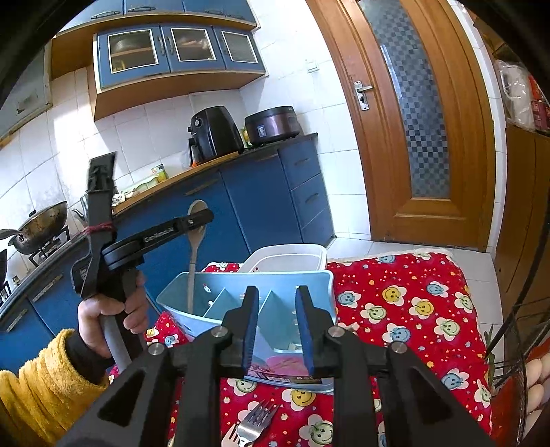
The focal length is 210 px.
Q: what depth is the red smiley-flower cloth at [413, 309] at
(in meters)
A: Close to 0.243 m.
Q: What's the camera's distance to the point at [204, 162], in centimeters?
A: The depth is 97.4 cm.
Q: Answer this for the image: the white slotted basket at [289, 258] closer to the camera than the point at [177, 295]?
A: no
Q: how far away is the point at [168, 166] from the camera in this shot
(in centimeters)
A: That's 104.9 cm.
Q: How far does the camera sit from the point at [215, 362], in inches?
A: Roughly 2.5 in.
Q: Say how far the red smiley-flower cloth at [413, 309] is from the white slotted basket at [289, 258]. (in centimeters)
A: About 21.7 cm.
